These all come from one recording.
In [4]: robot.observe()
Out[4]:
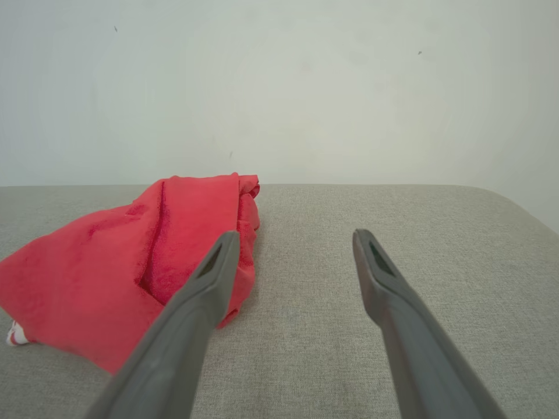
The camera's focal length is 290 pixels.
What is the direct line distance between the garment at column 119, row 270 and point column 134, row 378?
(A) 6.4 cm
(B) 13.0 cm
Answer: (B) 13.0 cm
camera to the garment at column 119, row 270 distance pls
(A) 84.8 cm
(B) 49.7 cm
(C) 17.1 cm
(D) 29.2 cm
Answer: (C) 17.1 cm
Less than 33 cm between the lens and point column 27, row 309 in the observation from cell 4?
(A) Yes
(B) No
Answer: (A) Yes
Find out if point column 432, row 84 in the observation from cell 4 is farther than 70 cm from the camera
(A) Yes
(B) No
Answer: (B) No
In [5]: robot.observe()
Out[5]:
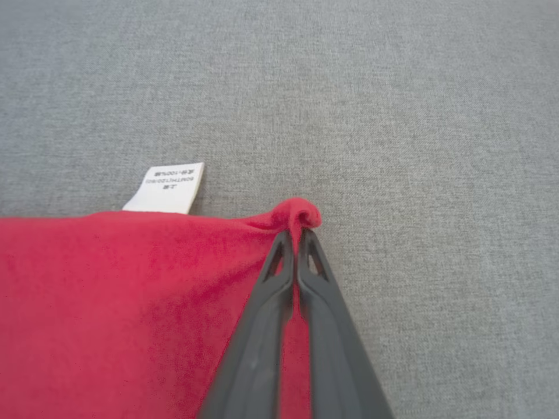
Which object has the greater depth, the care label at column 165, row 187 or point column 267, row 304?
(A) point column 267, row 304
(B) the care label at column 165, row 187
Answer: (B) the care label at column 165, row 187
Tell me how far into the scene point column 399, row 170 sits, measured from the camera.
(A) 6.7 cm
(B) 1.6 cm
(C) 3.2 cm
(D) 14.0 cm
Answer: (D) 14.0 cm
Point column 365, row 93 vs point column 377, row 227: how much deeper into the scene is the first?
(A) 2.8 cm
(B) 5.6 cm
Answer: (A) 2.8 cm
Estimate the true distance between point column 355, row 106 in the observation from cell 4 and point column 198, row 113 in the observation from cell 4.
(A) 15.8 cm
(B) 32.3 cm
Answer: (B) 32.3 cm
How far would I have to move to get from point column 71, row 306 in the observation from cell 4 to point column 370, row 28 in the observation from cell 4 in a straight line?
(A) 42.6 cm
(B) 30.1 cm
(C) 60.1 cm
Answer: (C) 60.1 cm
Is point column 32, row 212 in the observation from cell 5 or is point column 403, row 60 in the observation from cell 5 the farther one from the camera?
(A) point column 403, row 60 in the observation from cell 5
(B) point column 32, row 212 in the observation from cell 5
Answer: (A) point column 403, row 60 in the observation from cell 5
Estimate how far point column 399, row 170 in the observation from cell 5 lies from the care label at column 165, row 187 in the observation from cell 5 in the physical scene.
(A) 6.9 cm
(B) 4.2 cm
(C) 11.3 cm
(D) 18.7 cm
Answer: (C) 11.3 cm
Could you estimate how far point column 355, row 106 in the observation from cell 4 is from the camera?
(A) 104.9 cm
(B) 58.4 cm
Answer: (B) 58.4 cm
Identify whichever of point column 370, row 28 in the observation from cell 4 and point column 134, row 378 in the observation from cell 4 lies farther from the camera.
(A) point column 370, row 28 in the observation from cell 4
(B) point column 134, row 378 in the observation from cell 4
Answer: (A) point column 370, row 28 in the observation from cell 4
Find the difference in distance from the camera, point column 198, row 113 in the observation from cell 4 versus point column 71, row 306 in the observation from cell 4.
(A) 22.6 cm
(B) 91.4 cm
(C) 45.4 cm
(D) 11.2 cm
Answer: (C) 45.4 cm
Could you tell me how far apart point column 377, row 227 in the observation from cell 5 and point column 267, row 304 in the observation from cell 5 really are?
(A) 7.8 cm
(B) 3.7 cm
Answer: (A) 7.8 cm
